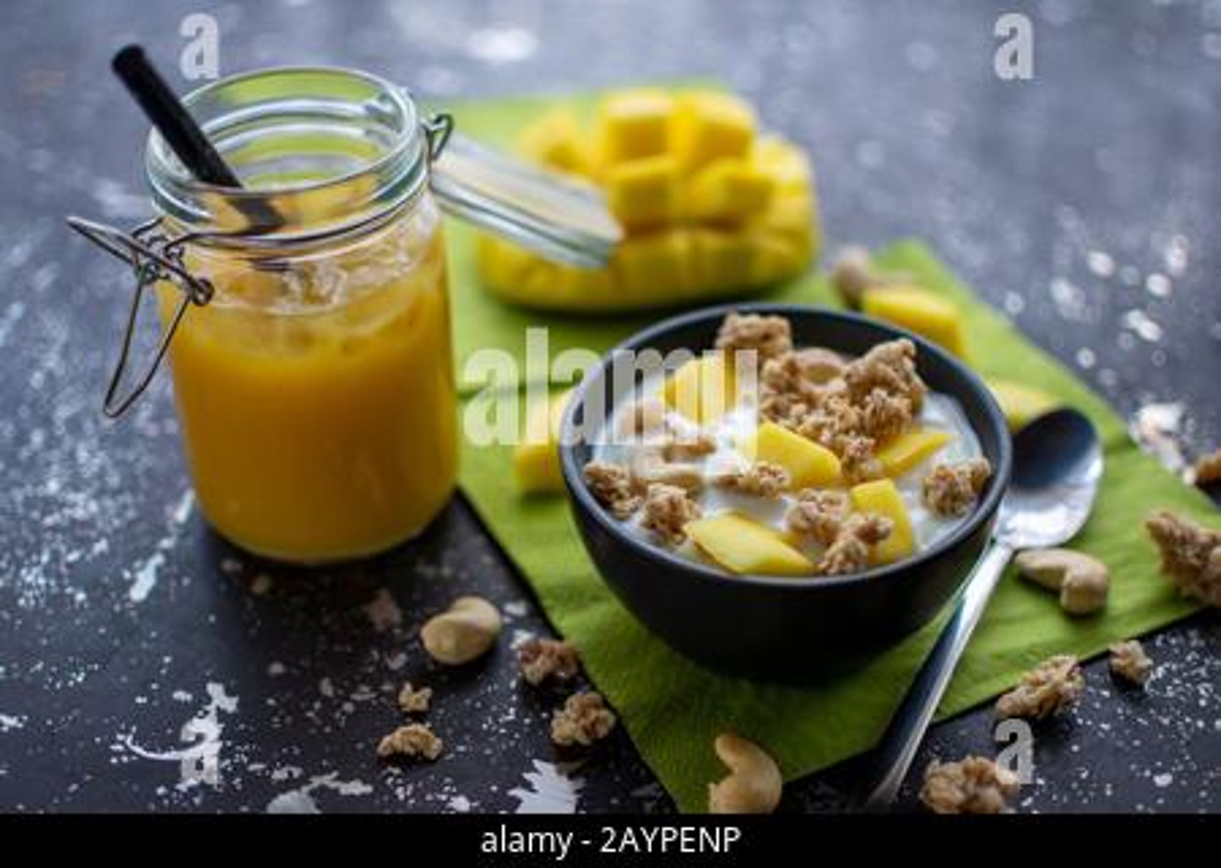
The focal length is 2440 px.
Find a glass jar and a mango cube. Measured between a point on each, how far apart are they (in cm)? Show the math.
Glass jar: at (310, 316), depth ≈ 65.4 cm
Mango cube: at (747, 546), depth ≈ 60.8 cm
Difference in the image plane ≈ 12.9 cm
Depth difference = 65.4 - 60.8 = 4.6 cm
Distance = sqrt(difference in the image plane^2 + depth difference^2) = sqrt(12.9^2 + 4.6^2) = 13.7 cm
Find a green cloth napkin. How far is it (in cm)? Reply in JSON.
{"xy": [869, 693], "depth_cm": 64.3}
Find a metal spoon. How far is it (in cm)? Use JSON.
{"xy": [1018, 527], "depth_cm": 69.1}
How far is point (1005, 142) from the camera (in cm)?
87.5
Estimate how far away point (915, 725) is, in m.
0.63
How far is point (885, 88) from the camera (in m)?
0.91
